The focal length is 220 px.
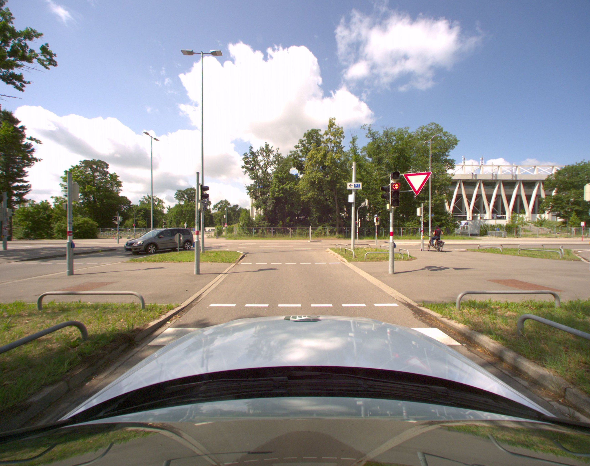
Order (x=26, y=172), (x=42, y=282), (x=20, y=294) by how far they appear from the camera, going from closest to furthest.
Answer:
(x=20, y=294) → (x=42, y=282) → (x=26, y=172)

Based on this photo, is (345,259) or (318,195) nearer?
(345,259)

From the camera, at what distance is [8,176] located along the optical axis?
137 ft

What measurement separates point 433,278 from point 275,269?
5.47 meters

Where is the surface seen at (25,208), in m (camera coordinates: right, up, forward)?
(-47.01, 3.89, 37.91)

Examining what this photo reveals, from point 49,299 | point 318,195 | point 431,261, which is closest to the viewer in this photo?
point 49,299

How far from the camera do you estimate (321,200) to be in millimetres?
44054

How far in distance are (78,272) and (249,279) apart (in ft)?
21.8

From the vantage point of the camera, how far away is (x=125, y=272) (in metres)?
7.80

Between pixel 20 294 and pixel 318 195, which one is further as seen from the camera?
pixel 318 195

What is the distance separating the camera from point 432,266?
8861 mm

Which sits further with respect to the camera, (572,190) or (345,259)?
(572,190)

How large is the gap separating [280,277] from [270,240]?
29725 mm

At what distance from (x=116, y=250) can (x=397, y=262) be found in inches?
776

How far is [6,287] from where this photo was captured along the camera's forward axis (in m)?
6.00

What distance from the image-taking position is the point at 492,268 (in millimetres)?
8224

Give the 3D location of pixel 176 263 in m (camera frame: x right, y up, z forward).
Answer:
(-5.57, -1.44, 10.03)

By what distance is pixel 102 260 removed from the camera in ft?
36.7

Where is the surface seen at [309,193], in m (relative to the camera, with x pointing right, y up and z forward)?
(1.87, 6.56, 38.13)

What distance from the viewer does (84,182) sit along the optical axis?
2383 inches

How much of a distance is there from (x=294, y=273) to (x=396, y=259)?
18.9 ft

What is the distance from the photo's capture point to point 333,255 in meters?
13.3

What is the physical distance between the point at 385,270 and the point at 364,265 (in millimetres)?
1316
